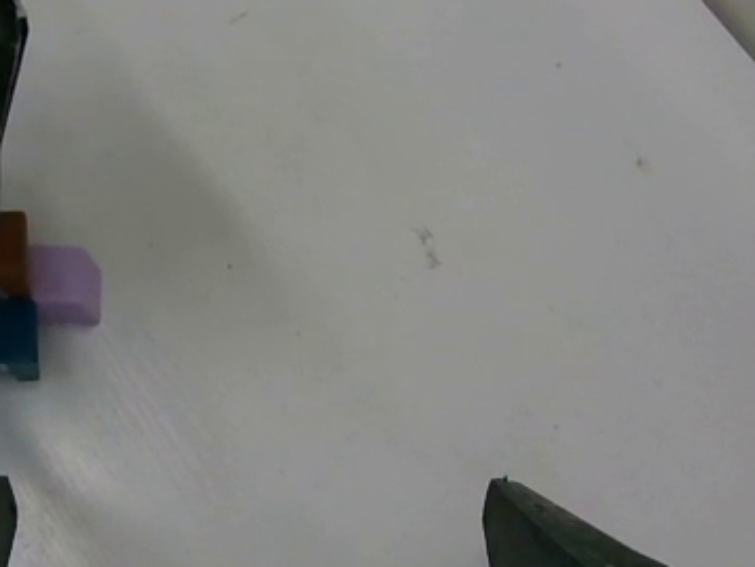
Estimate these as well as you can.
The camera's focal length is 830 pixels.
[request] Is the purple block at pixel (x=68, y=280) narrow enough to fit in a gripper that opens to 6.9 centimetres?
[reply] Yes
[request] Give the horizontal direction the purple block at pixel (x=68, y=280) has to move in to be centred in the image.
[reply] Right
